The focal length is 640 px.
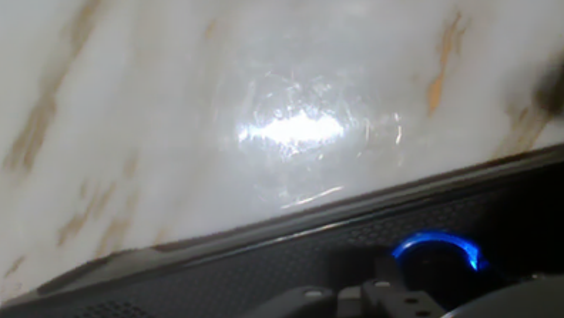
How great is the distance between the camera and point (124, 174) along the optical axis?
296 mm

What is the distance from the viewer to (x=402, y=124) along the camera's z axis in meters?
0.270

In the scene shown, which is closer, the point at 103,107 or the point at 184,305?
the point at 184,305

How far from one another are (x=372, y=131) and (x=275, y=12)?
0.066 meters

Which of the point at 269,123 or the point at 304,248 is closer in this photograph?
the point at 304,248

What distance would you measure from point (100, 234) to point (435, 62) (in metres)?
0.167

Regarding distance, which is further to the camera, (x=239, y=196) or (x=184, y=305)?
(x=239, y=196)

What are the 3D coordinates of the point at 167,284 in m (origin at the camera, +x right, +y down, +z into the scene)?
(-0.037, 0.040, 0.213)

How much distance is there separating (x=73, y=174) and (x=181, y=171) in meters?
0.050

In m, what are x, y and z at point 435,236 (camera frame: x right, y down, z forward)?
(0.048, 0.024, 0.199)

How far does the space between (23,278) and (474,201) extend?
214 millimetres

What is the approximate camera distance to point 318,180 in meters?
0.279

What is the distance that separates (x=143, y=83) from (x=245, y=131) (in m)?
0.051

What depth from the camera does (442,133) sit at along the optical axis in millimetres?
267

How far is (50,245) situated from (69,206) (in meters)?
0.020

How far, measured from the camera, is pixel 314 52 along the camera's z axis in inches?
10.83

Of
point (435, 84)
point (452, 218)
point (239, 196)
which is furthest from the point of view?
point (239, 196)

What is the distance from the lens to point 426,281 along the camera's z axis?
7.93 inches

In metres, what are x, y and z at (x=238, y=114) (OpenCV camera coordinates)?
(-0.019, -0.019, 0.284)

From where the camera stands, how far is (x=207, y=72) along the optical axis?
0.935 ft

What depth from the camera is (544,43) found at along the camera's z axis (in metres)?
0.256

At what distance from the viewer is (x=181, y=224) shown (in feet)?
0.959

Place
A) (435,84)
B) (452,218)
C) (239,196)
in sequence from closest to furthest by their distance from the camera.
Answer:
(452,218) → (435,84) → (239,196)
